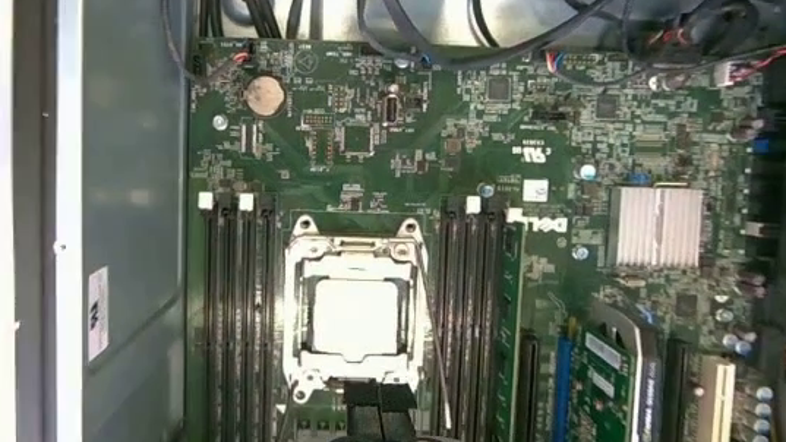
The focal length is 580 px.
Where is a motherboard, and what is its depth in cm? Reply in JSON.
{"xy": [511, 240], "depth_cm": 29.5}
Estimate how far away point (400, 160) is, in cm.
31.1
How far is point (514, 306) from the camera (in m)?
0.29
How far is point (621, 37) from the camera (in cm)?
30.1
